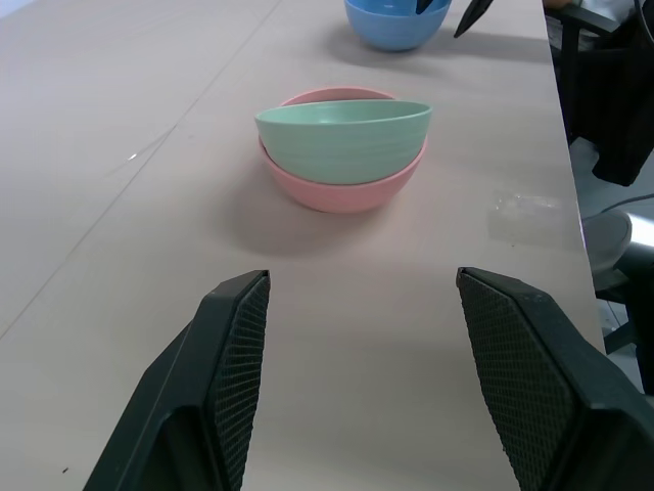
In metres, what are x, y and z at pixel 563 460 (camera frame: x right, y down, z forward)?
(0.036, 0.033, 0.061)

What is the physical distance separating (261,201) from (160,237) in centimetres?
8.4

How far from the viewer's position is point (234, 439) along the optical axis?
2.69 inches

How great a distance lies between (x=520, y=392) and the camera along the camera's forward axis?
0.070m

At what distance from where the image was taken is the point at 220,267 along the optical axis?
0.969 ft

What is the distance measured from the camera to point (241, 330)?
0.074 metres

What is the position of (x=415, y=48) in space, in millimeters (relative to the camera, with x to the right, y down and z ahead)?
(109, -246, 496)

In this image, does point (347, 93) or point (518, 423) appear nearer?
point (518, 423)

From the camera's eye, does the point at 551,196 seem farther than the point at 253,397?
Yes

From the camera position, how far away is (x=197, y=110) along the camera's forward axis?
1.386 ft

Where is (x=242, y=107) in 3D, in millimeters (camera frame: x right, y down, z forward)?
(-89, -147, 425)

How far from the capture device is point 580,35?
0.850 metres

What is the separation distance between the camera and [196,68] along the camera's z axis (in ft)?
1.575

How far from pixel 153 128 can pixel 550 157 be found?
386 millimetres

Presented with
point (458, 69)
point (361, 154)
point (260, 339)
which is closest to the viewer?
point (260, 339)

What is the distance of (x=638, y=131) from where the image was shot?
83.8cm

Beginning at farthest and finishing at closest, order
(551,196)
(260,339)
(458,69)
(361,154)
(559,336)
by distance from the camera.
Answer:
(458,69)
(551,196)
(361,154)
(260,339)
(559,336)

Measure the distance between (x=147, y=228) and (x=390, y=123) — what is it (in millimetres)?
206

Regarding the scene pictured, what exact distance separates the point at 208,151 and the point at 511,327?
35.4 cm

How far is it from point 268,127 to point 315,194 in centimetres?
5.9

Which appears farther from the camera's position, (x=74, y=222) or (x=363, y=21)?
(x=363, y=21)

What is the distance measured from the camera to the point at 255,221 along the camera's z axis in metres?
0.322

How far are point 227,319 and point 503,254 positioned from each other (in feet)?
0.904
